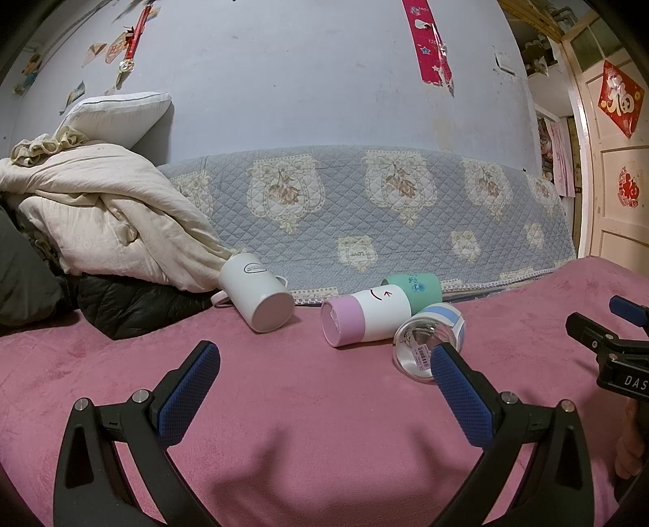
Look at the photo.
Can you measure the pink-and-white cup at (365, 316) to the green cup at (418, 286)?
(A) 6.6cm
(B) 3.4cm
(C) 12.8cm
(C)
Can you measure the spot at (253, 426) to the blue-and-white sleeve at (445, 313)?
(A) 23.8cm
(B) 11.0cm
(A)
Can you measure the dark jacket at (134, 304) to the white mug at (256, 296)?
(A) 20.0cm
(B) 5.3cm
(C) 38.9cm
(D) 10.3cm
(A)
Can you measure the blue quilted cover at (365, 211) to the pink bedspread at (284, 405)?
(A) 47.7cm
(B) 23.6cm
(A)
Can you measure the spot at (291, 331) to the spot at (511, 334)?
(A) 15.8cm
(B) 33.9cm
(B)
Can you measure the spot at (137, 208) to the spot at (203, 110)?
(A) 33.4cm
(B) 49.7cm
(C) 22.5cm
(B)
